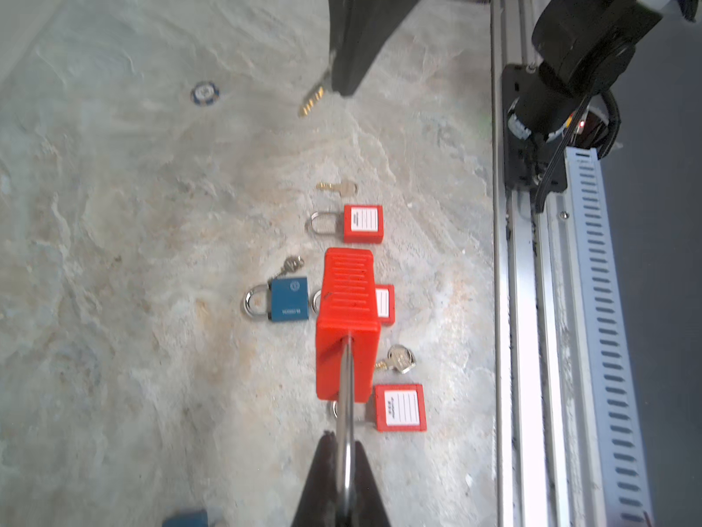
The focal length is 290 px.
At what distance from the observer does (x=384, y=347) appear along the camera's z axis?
1.013 ft

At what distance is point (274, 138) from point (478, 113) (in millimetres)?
288

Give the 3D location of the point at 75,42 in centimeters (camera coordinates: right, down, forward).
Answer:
(-43.7, -32.7, 45.8)

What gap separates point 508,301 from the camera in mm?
338

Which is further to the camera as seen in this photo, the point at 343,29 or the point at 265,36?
the point at 265,36

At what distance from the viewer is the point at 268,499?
0.251 meters

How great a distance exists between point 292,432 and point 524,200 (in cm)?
36.8

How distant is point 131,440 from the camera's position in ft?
0.857

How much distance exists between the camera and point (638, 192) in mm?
395

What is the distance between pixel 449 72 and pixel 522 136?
0.148 metres

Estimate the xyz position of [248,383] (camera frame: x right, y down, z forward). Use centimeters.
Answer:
(-10.5, 11.4, 28.7)

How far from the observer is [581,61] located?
306 millimetres

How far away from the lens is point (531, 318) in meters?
0.328

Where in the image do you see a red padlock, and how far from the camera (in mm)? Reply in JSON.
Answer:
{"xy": [349, 310], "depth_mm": 93}

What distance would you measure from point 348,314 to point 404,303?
245 millimetres

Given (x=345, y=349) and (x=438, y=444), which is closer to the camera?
(x=345, y=349)

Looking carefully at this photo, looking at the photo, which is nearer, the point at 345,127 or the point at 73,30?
the point at 345,127

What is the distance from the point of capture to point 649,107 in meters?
0.450
